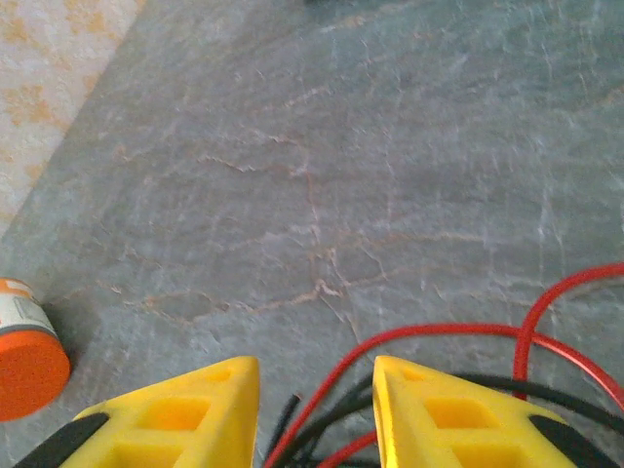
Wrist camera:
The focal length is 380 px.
- depth difference (the spot at pixel <300, 156> farther than the spot at pixel <526, 19>) (metres): 0.046
- depth difference (the spot at pixel <254, 324> farther than the spot at pixel <457, 271>) (metres): 0.042
- depth difference (the spot at pixel <57, 23> farther than the spot at pixel <257, 221>) (metres): 0.280
- the spot at pixel <445, 366> camera range (metres): 0.126
- the spot at pixel <457, 271> → the spot at pixel <257, 221> length (metres): 0.108
